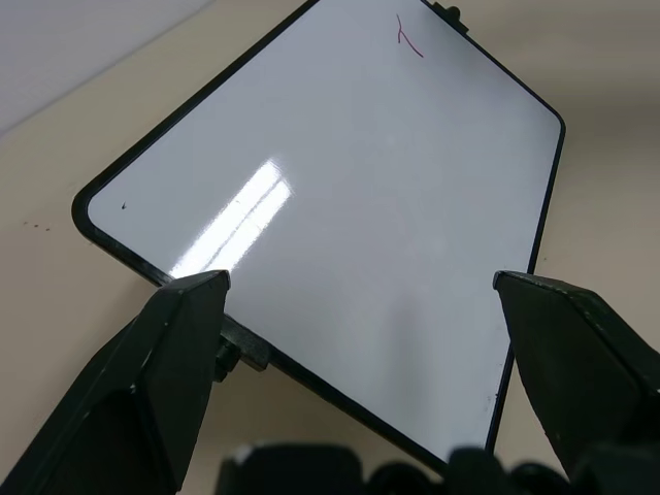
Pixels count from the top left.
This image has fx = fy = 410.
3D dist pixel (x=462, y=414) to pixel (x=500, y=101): 218 mm.
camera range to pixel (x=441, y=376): 183 mm.
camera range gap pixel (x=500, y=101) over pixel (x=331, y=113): 74 mm.
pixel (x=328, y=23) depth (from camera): 238 mm.
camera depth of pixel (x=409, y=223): 209 mm.
